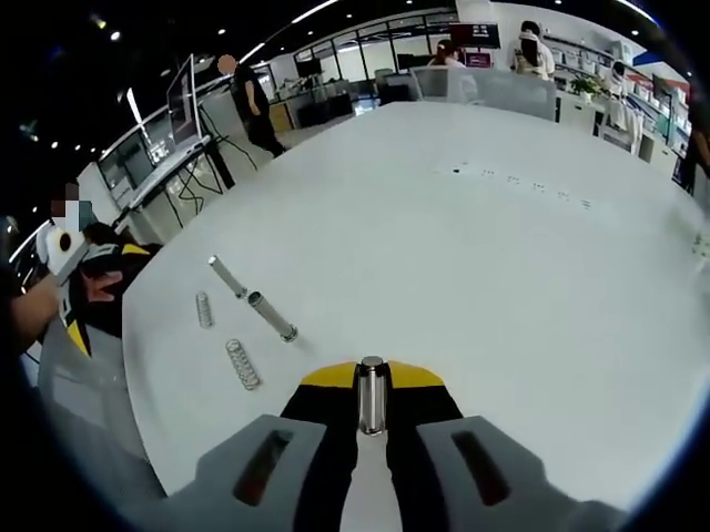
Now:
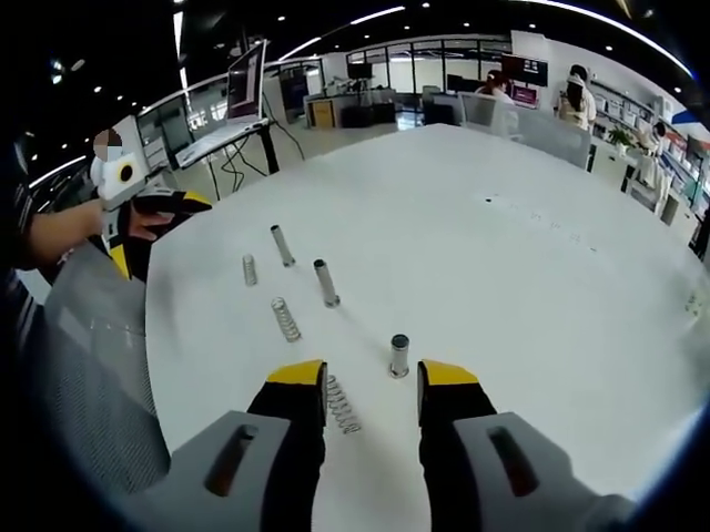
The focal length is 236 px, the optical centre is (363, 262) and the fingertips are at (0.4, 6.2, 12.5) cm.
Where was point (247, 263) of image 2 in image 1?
[201, 301]
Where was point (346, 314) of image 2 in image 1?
[305, 345]
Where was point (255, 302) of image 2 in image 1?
[212, 347]
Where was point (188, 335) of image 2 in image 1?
[162, 392]
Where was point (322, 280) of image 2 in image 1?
[267, 316]
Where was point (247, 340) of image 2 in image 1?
[211, 393]
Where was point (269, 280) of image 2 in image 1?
[223, 319]
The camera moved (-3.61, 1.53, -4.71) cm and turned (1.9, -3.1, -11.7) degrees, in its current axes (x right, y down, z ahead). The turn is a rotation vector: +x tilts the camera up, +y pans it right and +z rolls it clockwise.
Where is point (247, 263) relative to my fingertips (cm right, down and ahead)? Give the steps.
Same point in image 1: (201, 301)
Lens distortion: too large to triangulate
Depth by eye ≈ 29.7 cm
Right of the camera ≈ -16.0 cm
Down from the camera ≈ 0.1 cm
From the fingertips = (right, down, depth) − fingertips = (-16.0, 0.1, 29.7) − (0.4, 6.2, 12.5) = (-16.4, -6.1, 17.2) cm
Between the fingers? no
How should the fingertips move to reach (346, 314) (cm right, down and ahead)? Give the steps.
Same point in image 1: (305, 345)
Lens distortion: too large to triangulate
Depth by eye ≈ 23.2 cm
Right of the camera = (x − centre x) × depth / focal length = (346 − 363) × 23.2 / 236 = -1.7 cm
Down from the camera = (y − centre y) × depth / focal length = (314 − 262) × 23.2 / 236 = 5.1 cm
From the fingertips = (right, down, depth) − fingertips = (-1.7, 5.1, 23.2) − (0.4, 6.2, 12.5) = (-2.1, -1.1, 10.7) cm
Between the fingers? no
